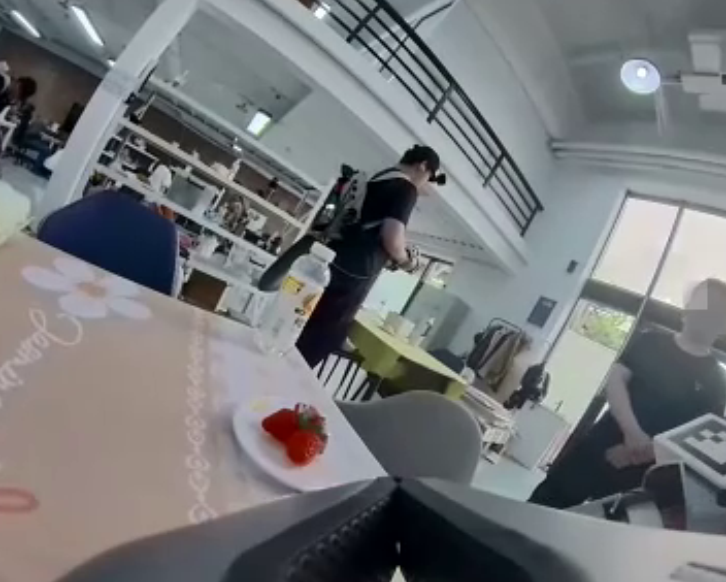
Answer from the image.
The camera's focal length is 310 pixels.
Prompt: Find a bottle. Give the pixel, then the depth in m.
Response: 279,300, 0.48 m

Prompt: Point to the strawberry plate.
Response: 256,430

